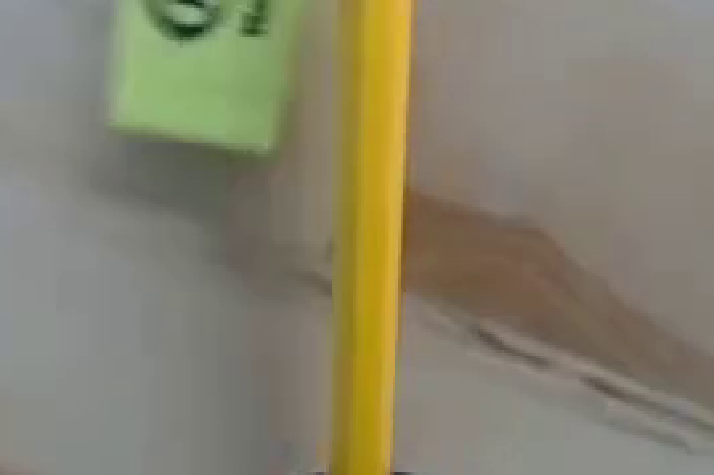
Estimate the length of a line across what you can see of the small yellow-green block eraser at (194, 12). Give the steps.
Real size ≈ 2.0 cm
Opposite edges: (114, 5), (299, 23)
Size in pixels = √((299 - 114)² + (23 - 5)²) = 186 px
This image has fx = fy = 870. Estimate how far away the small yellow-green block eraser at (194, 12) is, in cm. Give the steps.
Depth = focal length · real size / size in pixels = 870 · 2.0 / 186 = 9.4 cm
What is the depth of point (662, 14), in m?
0.098
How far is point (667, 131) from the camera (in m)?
0.102
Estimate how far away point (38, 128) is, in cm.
10.2
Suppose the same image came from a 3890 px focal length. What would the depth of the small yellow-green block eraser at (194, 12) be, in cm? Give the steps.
Depth = focal length · real size / size in pixels = 3890 · 2.0 / 186 = 41.8 cm
